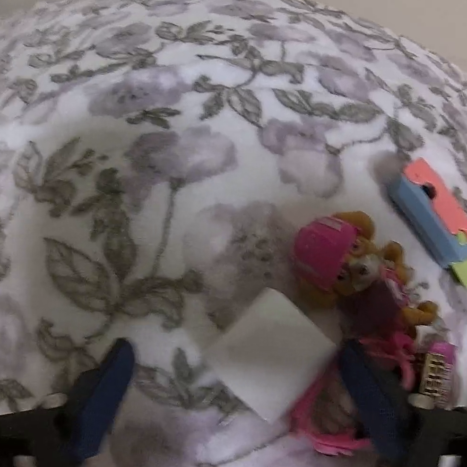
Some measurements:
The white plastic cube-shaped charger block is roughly 4.2 cm across.
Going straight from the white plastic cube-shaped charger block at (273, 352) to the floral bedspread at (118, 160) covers 14.2 cm.
